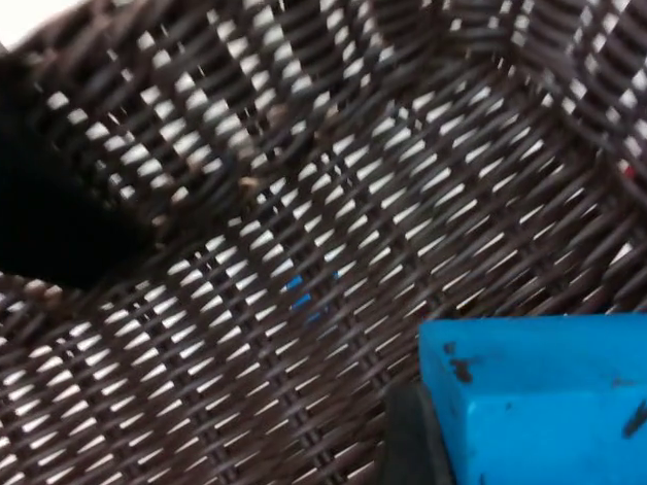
Please give distance of pixel [152, 272] from pixel [406, 445].
1. 8.2 cm 2. 4.6 cm 3. 14.6 cm 4. 25.8 cm
3
Distance between pixel [411, 408] and pixel [405, 443] please
(in centimetres)
1.2 cm
Taking 4 cm as the threshold, is pixel [406, 445] beyond it from the camera?
1. Yes 2. No
1
Find the depth of pixel [152, 272].
1. 21.6 cm 2. 10.0 cm 3. 2.2 cm 4. 4.6 cm
1
